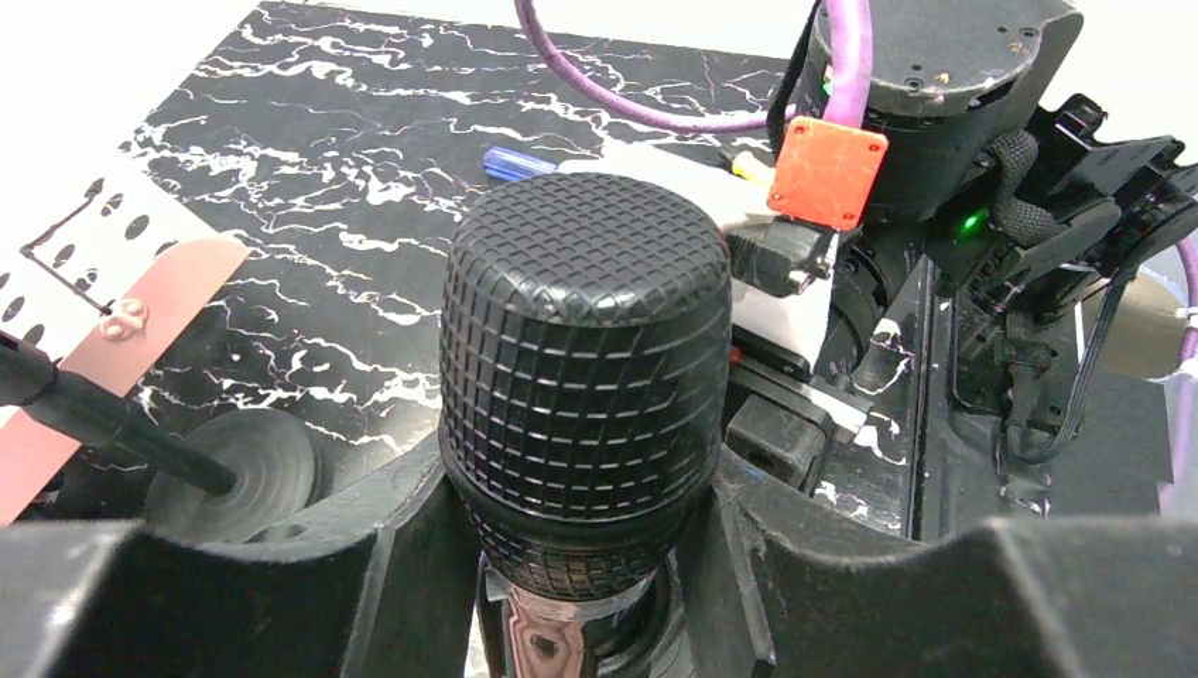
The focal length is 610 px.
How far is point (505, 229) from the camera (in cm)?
8.4
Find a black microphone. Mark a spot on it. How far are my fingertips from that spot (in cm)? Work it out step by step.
Where the fingertips would meet: at (578, 417), depth ≈ 14.9 cm
Black microphone: at (588, 311), depth ≈ 7.4 cm
Ahead = object depth − fingertip depth = 7.4 − 14.9 = -7.5 cm
Right of the fingertips ≈ 0.2 cm
Down from the fingertips ≈ -2.2 cm
Distance = √(ahead² + right² + down²) = √((-7.5)² + 0.2² + (-2.2)²) = 7.8 cm
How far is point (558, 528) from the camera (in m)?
0.091
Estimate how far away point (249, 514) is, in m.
0.350
